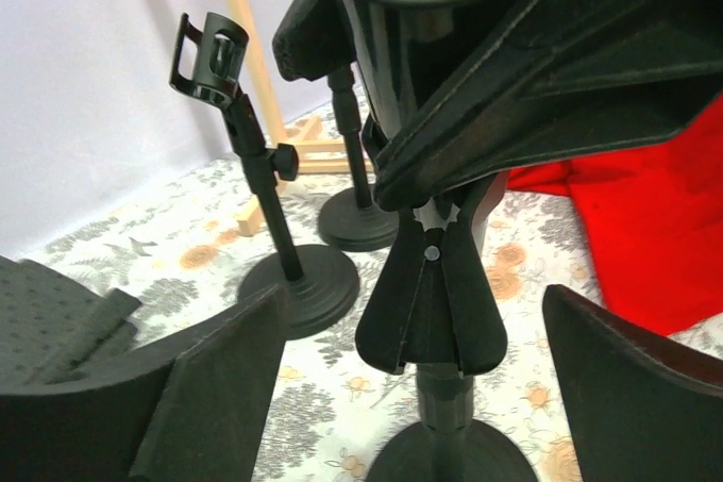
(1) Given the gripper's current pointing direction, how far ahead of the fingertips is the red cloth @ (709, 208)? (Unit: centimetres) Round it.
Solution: 22
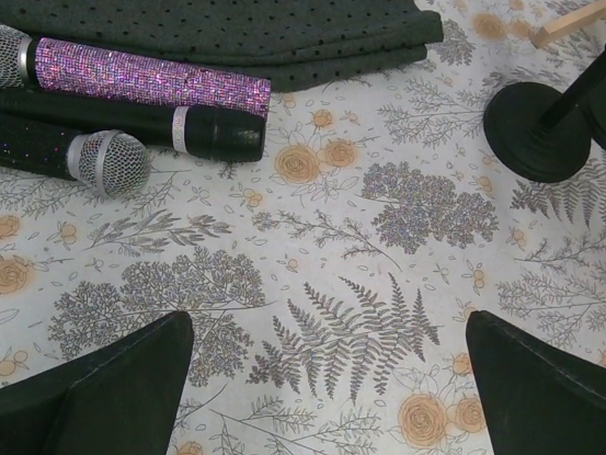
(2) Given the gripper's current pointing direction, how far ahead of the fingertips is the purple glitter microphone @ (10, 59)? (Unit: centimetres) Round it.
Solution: 26
